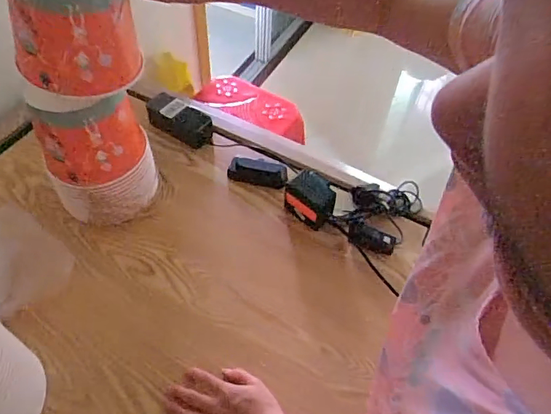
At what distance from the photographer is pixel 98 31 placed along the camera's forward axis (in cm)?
52.8

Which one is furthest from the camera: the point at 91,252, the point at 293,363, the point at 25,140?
the point at 25,140

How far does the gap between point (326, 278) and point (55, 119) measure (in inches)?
18.09

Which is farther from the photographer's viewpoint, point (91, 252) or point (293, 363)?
point (91, 252)

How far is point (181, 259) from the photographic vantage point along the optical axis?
731mm

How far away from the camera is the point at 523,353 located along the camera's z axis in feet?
0.80

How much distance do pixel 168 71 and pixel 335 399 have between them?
992mm

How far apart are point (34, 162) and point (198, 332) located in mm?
443

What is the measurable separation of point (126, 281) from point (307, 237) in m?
0.30

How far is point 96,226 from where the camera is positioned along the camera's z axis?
746 millimetres

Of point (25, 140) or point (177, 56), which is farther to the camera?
point (177, 56)

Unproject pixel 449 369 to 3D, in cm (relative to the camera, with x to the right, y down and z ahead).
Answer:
(11.1, 10.3, 28.8)

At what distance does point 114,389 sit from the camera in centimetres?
61.2

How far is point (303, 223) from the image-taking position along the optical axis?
0.78 m

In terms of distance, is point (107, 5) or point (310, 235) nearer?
point (107, 5)

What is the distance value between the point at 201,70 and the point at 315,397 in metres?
0.99

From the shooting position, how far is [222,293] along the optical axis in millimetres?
704

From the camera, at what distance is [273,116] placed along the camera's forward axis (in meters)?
1.19

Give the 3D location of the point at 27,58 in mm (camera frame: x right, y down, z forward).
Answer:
(-294, -176, 537)

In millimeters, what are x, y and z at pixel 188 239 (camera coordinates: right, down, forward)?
(-145, 55, 752)

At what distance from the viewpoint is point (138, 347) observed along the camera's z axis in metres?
0.65

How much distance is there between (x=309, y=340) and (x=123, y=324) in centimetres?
27.6

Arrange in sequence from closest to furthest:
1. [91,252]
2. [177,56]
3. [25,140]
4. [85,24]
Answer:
1. [85,24]
2. [91,252]
3. [25,140]
4. [177,56]
